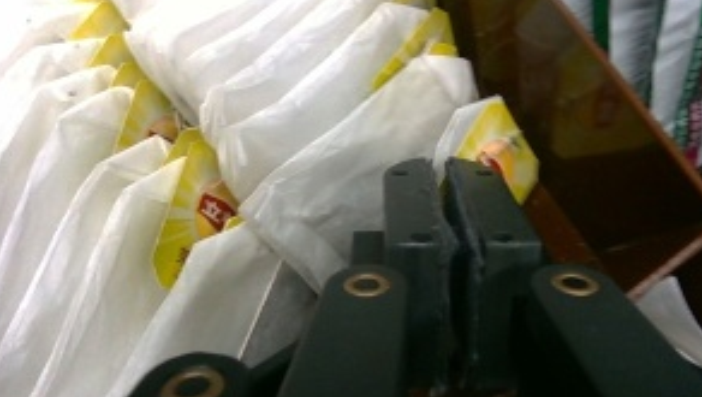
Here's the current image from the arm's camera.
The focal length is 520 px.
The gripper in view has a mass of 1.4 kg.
[request] Guess how far pixel (659, 13) is from the lens. (Unit: centimetres)
[reply] 9.1 cm
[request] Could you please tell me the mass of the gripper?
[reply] 1.4 kg
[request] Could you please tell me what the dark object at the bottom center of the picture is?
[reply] A robotic gripper
[request] Checking: how far is the brown divider wall at (599, 109) from pixel (340, 212) (centimetres)?
[reply] 5.2 cm
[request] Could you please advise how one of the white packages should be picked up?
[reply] Grip it gently and lift slowly
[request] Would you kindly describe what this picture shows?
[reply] A dark gripper reaches toward rows of white packages with yellow labels, beside a glossy brown panel.
[request] Say the depth of the brown divider wall at (599, 109). (Unit: centimetres)
[reply] 9.3 cm
